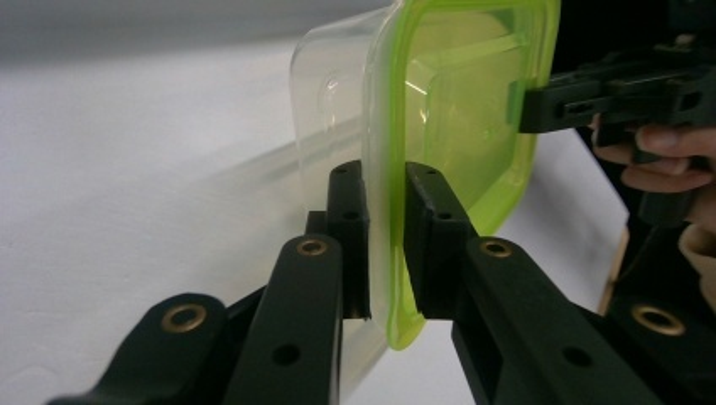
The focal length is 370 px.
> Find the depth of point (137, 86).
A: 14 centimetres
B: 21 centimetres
A
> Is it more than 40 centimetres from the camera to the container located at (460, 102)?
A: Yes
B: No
B
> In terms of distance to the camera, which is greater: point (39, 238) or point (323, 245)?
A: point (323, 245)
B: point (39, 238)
B
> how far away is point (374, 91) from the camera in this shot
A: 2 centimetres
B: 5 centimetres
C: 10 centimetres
C
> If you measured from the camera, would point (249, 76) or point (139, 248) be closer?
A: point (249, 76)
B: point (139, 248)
B
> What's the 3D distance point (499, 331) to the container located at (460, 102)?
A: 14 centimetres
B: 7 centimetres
A
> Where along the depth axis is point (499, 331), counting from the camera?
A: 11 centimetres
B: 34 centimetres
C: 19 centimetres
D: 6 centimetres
D
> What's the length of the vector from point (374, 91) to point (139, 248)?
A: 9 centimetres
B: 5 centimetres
A
